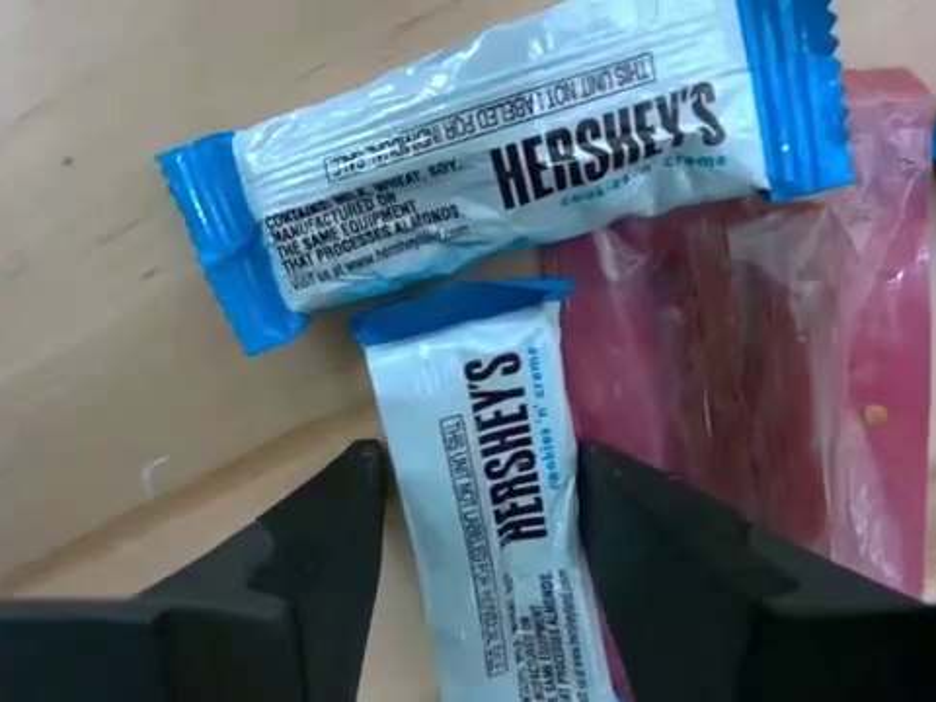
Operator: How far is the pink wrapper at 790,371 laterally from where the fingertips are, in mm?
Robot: Something like 50 millimeters right.
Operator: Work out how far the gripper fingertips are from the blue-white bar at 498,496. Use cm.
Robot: Approximately 1.4 centimeters.
